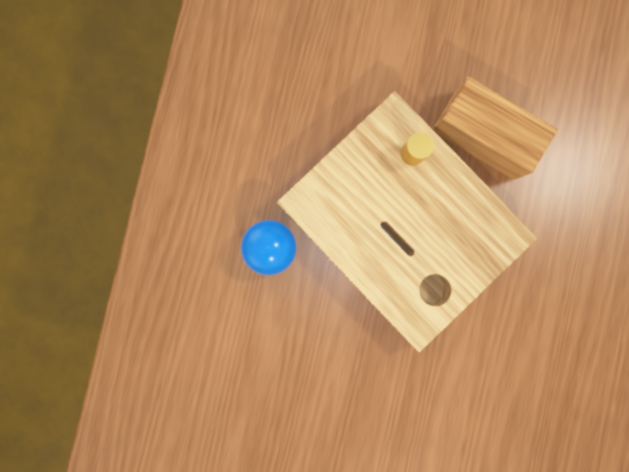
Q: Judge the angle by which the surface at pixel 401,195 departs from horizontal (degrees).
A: 0
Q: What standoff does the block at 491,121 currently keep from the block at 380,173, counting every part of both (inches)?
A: 0.4
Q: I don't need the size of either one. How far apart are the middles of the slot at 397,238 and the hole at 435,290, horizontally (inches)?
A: 1.9
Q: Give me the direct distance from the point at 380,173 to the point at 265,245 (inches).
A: 4.1
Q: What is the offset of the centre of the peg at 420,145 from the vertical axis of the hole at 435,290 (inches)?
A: 4.1
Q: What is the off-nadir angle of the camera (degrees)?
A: 2
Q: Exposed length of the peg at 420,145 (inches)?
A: 1.1
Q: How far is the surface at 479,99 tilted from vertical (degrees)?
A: 90
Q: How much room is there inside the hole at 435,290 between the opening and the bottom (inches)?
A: 0.8
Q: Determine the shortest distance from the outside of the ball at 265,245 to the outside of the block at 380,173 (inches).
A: 0.3
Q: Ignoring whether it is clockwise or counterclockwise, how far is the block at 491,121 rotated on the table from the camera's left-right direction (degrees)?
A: 31
